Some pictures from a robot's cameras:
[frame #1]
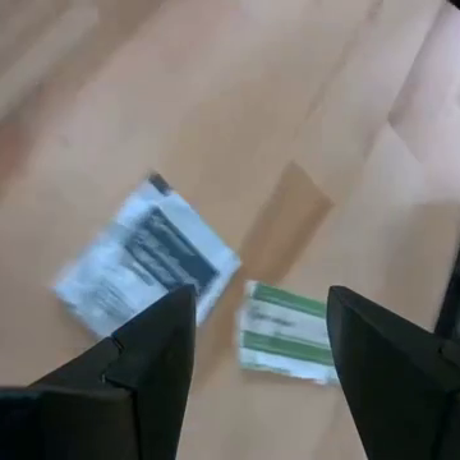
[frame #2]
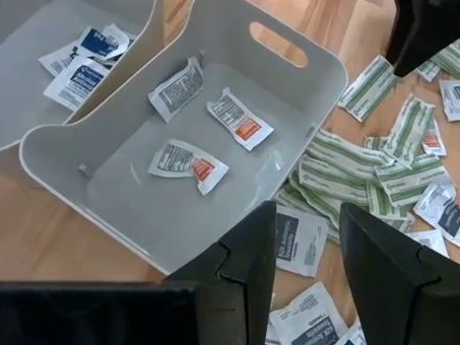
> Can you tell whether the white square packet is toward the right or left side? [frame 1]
left
